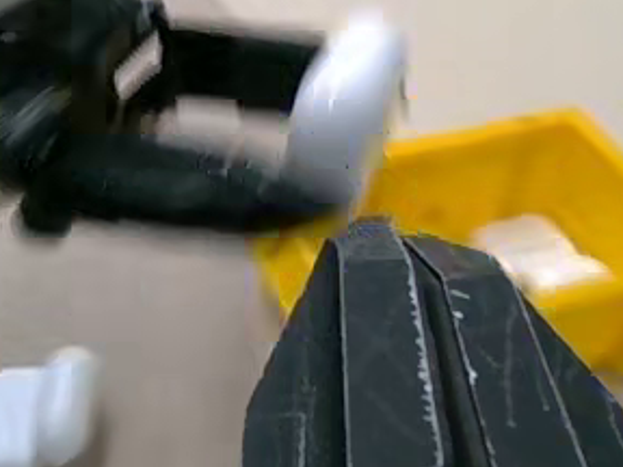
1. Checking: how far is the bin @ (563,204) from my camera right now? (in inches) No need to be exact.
About 17 inches
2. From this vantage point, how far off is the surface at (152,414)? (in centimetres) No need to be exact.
About 35 centimetres
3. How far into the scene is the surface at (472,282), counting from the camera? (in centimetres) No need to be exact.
About 8 centimetres
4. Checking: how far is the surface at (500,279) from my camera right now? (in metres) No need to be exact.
About 0.08 metres
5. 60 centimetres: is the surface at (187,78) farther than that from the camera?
No
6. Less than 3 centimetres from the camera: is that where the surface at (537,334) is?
No
